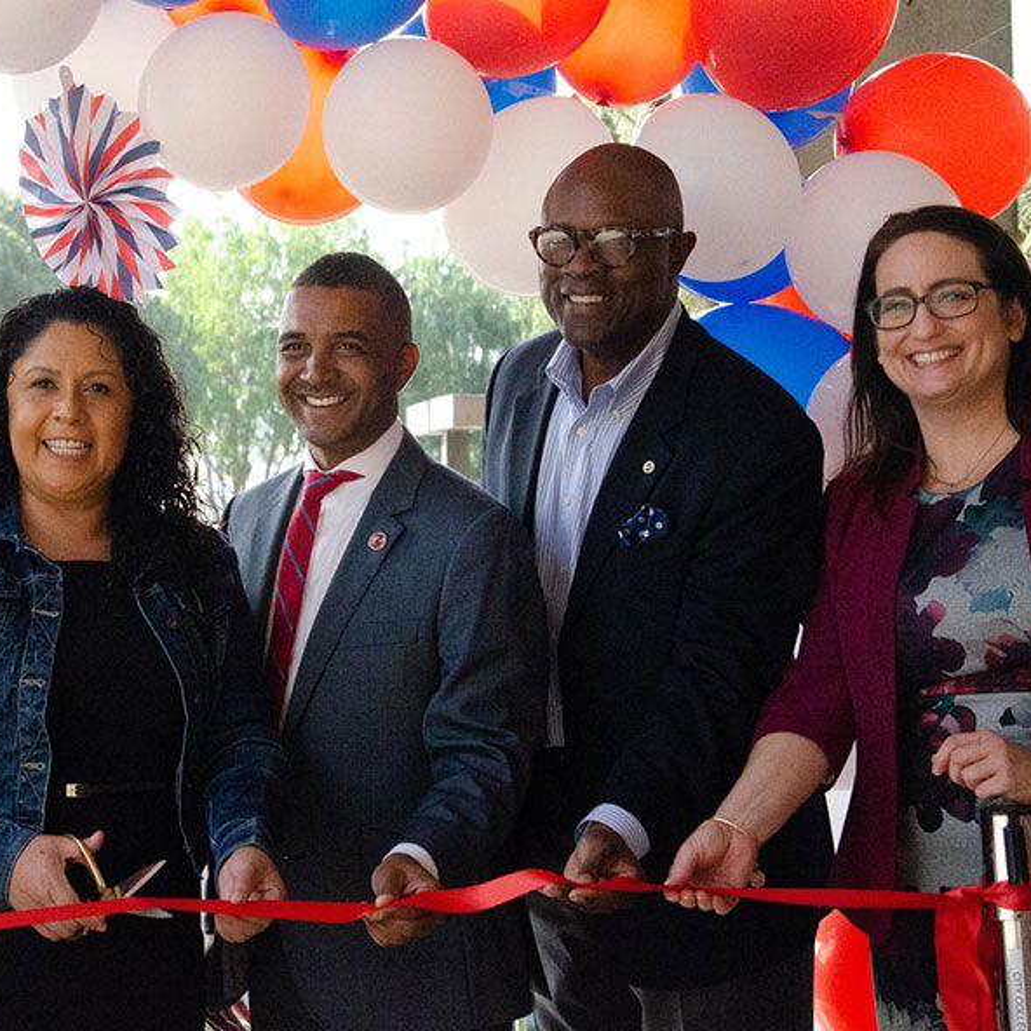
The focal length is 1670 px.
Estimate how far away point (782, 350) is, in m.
3.62
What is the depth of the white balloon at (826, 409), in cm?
339.5
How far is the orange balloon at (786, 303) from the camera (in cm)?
385.7
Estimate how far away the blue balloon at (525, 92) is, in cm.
374.2
